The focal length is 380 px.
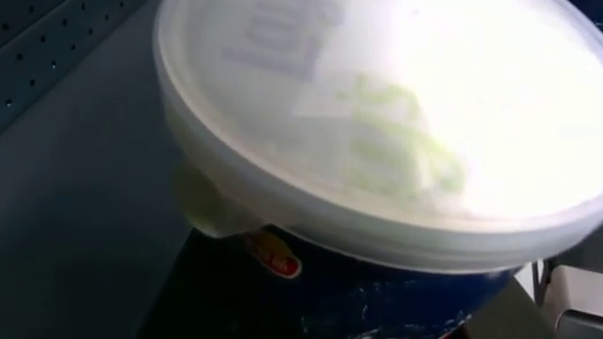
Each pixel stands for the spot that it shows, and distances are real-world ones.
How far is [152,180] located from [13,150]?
0.321ft

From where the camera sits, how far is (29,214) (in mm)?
232

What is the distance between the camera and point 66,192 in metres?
0.24

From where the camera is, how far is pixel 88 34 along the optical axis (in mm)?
331

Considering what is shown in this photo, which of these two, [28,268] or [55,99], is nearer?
[28,268]

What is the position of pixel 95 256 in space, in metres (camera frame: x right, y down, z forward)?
(-0.123, 0.052, 0.224)

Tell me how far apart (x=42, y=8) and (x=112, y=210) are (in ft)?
0.56

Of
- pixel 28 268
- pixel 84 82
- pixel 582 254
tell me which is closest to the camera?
pixel 28 268

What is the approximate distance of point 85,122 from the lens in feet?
0.92

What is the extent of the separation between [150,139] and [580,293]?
42.8 centimetres

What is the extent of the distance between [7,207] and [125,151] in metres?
0.08

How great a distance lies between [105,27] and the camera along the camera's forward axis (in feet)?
1.14

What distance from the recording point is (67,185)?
24.7 centimetres

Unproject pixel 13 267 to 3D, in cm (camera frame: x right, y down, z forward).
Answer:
(-16.4, 5.6, 21.4)

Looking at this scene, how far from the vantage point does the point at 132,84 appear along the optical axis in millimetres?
310

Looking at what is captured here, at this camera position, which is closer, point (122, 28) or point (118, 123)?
point (118, 123)

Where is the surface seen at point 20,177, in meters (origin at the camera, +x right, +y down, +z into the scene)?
(-0.184, 0.005, 0.246)

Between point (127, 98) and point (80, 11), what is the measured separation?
94 millimetres

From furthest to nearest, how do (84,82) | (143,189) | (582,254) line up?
(582,254), (84,82), (143,189)

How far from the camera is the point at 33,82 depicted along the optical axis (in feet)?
0.95

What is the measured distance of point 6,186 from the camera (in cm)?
24.1

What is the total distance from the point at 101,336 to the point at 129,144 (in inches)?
5.12

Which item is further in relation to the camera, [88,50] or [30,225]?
[88,50]
